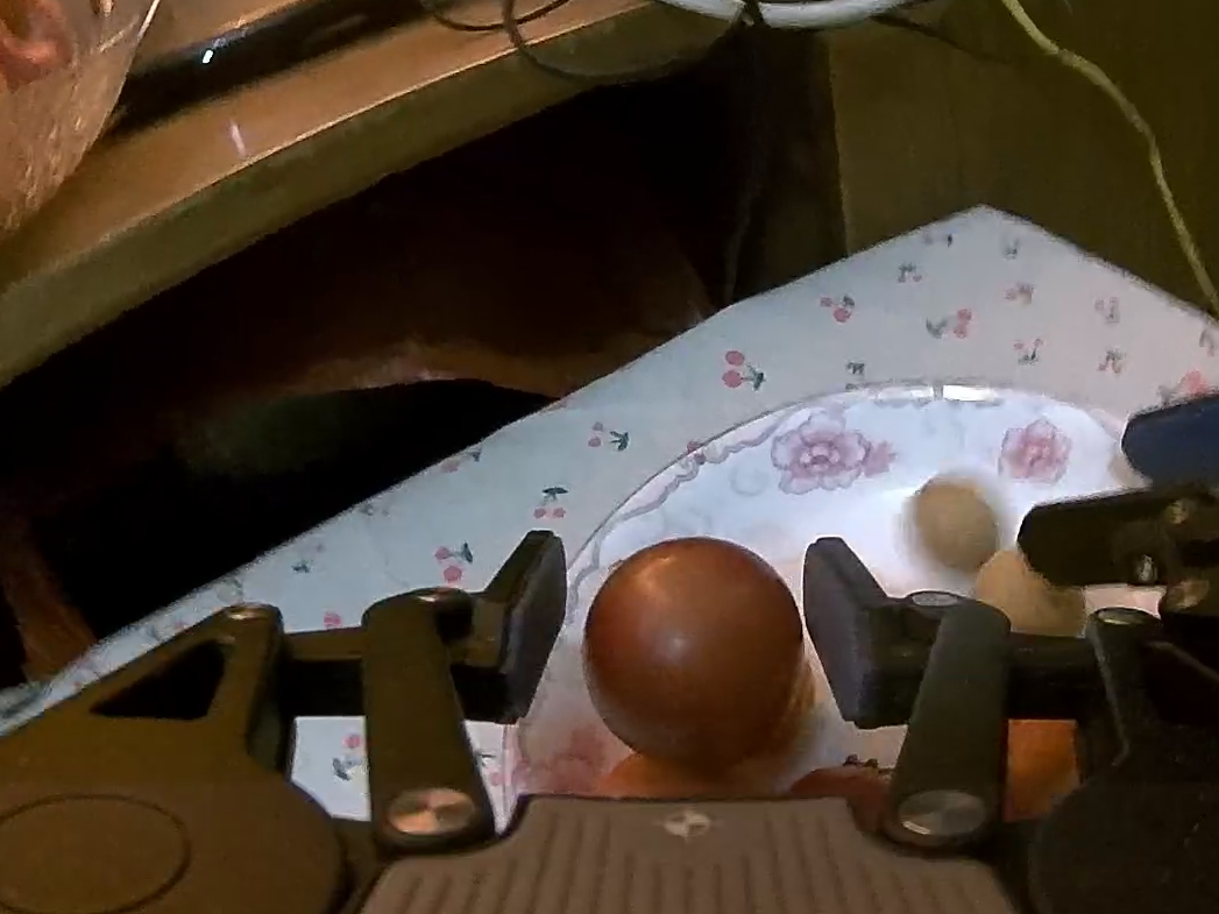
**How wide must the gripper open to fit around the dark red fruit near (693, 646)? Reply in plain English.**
Somewhere near 39 mm.

